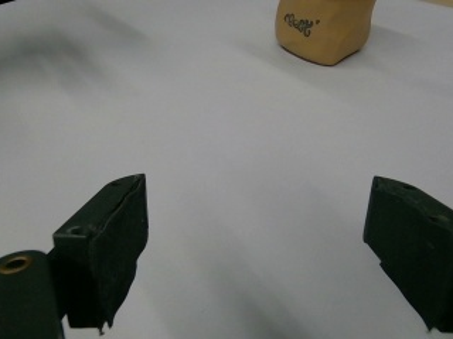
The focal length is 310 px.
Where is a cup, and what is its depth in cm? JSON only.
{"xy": [326, 33], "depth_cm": 25.2}
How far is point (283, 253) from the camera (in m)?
0.162
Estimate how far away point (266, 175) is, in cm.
19.8
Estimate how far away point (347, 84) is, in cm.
25.4
